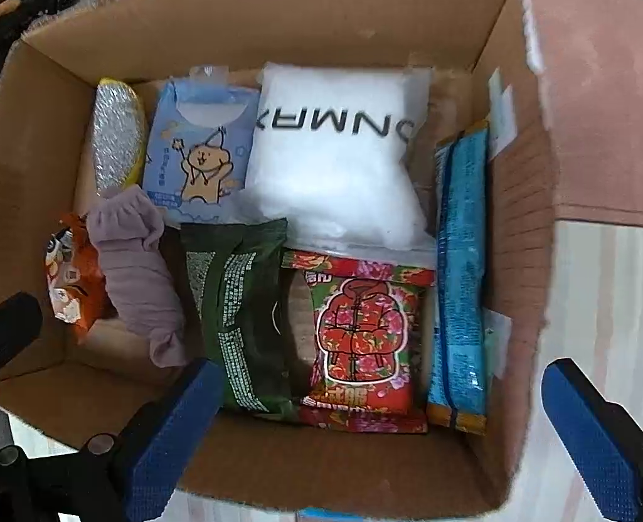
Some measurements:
Input: Tell me the distance between the camera and point column 325, row 43.
Output: ~21.6 centimetres
Input: What's the camera's distance to point column 164, row 194?
Output: ~23.1 centimetres
Input: Let me know the depth of point column 573, row 187.
Output: ~22.0 centimetres
Input: Along the viewing direction, how far away is point column 519, row 128?
Output: ~14.9 centimetres
Input: What's the camera's distance to point column 83, row 177?
Output: ~27.5 centimetres
Input: What's the z-distance of point column 546, row 182 from the camera?
Output: ~12.7 centimetres
